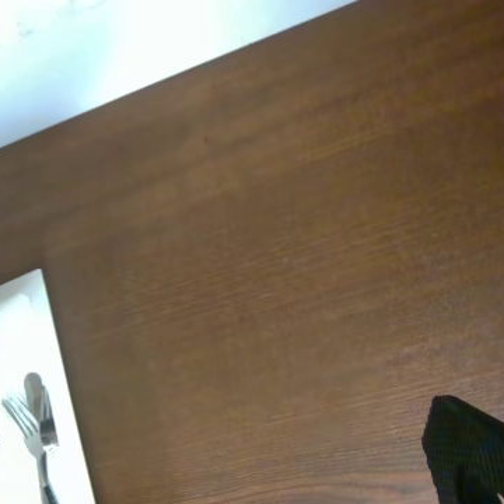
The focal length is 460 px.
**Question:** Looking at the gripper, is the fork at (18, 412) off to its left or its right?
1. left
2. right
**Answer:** 1.

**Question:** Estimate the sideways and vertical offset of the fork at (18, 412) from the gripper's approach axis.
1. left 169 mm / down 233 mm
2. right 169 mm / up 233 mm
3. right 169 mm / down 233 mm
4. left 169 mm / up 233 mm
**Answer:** 1.

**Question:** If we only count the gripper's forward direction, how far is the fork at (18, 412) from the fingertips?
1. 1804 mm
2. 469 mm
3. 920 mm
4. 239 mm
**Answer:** 4.

